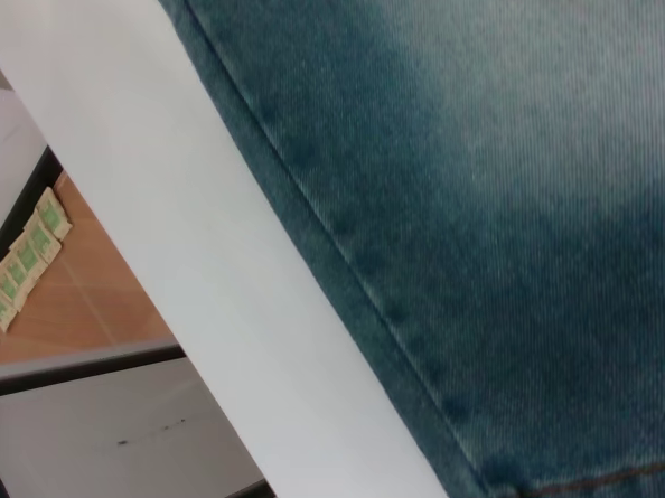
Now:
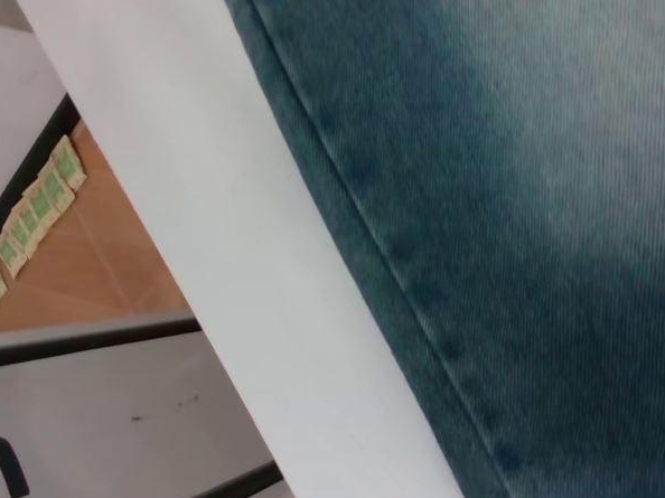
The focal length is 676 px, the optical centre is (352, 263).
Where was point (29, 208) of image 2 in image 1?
[17, 262]
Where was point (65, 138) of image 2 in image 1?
[48, 189]
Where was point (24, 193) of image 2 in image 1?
[10, 247]
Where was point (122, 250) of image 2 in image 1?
[110, 295]
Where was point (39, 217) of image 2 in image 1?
[27, 269]
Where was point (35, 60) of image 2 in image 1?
[14, 116]
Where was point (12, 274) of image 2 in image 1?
[3, 329]
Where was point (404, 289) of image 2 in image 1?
[349, 262]
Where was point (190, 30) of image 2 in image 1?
[139, 45]
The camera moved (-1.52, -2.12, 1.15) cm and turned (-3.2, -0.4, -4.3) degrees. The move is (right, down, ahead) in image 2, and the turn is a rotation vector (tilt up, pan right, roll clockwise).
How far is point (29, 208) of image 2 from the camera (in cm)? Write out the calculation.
In image 1: (17, 262)
Lens distortion: small
With the camera's turn undone = (17, 262) rotated by (3.2, 0.4, 4.3) degrees = (24, 199)
Disparity in y = 199 - 208 = -9 px, too small to triangulate
Depth by eye: about 144.5 cm
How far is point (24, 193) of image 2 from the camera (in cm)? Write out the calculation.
In image 1: (10, 247)
Lens distortion: small
With the camera's turn undone = (10, 247) rotated by (3.2, 0.4, 4.3) degrees = (18, 184)
Disparity in y = 184 - 193 = -9 px, too small to triangulate
Depth by eye: about 145.3 cm
